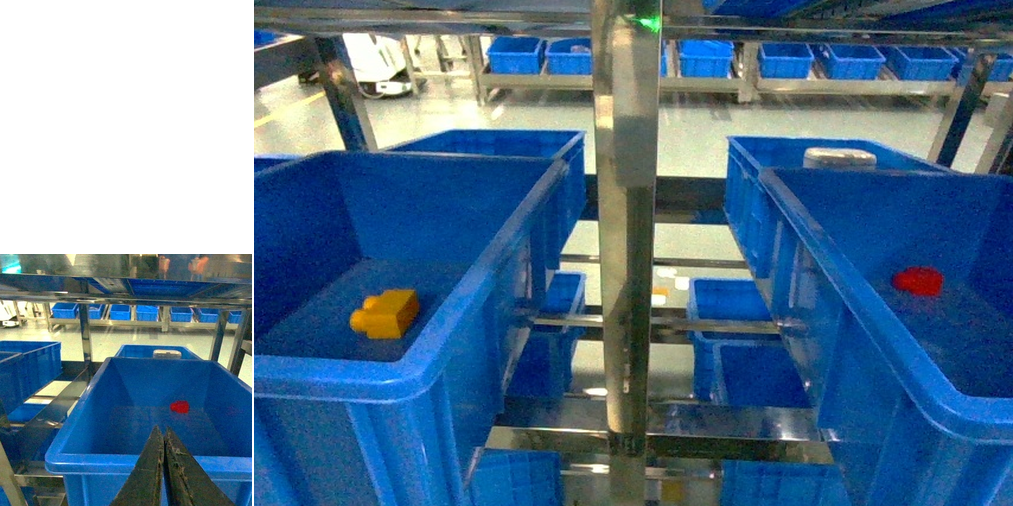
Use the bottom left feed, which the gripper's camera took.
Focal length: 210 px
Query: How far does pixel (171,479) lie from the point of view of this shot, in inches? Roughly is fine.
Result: Pixel (171,479) sits about 3 in away.
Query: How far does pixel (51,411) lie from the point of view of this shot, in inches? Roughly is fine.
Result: Pixel (51,411) sits about 26 in away.
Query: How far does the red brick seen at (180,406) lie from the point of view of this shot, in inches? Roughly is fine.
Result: The red brick seen at (180,406) sits about 27 in away.
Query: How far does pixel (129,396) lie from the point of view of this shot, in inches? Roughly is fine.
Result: Pixel (129,396) sits about 28 in away.
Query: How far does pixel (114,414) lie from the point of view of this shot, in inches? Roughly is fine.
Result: Pixel (114,414) sits about 27 in away.
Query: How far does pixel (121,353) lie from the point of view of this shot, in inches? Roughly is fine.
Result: Pixel (121,353) sits about 37 in away.
